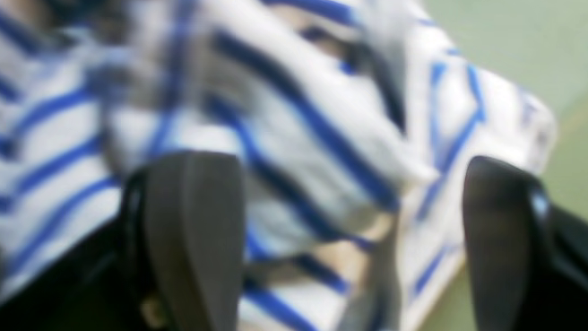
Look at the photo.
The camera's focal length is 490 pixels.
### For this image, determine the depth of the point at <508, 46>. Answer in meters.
Approximately 0.239 meters.

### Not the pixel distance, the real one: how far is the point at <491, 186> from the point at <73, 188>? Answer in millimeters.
Best guess: 134 millimeters.

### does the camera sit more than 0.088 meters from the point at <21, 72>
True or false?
True

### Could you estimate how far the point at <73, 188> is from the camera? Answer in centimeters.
Its depth is about 16.9 centimeters.

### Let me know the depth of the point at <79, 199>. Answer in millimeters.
The depth is 167 millimeters.

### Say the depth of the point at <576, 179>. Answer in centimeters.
The depth is 21.8 centimeters.

